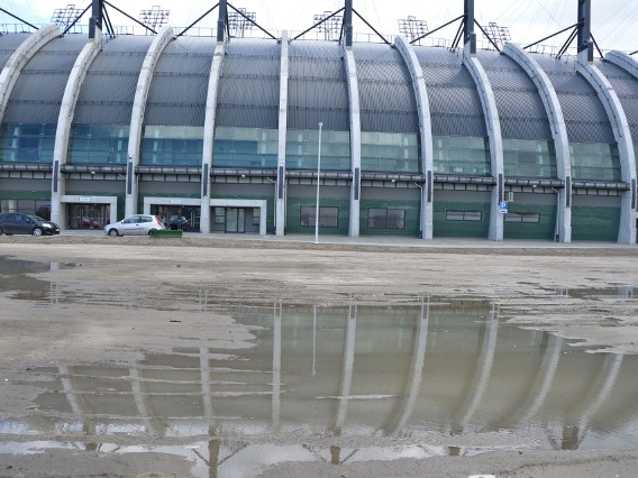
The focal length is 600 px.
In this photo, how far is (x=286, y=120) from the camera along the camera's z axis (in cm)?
4822

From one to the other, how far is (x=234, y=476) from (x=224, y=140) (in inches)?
1758

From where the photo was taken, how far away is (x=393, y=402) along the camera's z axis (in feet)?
21.5

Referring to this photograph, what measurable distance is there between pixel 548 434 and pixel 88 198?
4628 cm

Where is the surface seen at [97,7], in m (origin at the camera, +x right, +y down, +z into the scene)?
(-19.73, -20.63, 53.40)

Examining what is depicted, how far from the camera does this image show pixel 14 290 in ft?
46.7

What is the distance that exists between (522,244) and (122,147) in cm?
3141

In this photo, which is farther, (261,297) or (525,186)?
(525,186)

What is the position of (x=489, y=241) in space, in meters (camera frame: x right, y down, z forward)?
(12.94, 0.21, 46.10)

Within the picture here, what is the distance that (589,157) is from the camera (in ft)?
164

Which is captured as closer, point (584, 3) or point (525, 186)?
point (525, 186)

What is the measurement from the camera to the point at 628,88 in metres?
53.6

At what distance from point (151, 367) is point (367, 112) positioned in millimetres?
43515

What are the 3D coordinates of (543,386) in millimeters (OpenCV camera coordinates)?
(2722, 1794, 7378)

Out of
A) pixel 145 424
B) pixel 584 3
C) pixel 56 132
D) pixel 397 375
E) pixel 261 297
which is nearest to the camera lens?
pixel 145 424

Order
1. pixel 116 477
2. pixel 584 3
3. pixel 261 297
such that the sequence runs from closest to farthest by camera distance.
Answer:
pixel 116 477
pixel 261 297
pixel 584 3

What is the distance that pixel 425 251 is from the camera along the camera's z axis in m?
34.1

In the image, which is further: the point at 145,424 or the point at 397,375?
the point at 397,375

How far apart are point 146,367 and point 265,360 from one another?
1570 mm

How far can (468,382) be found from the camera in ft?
24.5

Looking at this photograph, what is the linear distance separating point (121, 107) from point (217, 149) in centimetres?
854

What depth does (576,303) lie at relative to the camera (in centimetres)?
1487

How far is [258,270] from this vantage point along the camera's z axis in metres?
20.8
